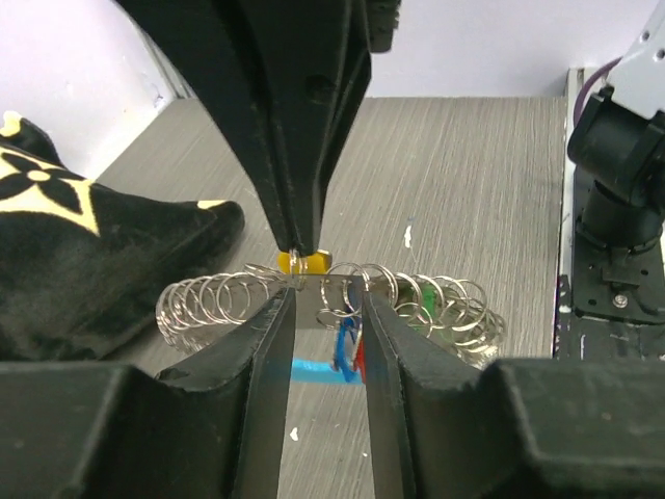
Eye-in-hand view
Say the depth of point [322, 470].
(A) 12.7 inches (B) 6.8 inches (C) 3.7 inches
A

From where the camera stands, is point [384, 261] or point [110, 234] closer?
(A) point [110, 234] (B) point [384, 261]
A

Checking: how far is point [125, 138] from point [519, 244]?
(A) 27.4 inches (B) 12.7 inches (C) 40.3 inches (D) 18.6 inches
A

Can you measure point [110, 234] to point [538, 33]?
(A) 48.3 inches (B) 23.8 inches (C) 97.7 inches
B

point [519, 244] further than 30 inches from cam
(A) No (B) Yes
A

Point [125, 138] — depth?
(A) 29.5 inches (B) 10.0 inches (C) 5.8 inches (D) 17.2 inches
A

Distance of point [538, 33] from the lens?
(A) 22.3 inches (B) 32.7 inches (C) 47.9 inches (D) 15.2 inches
A

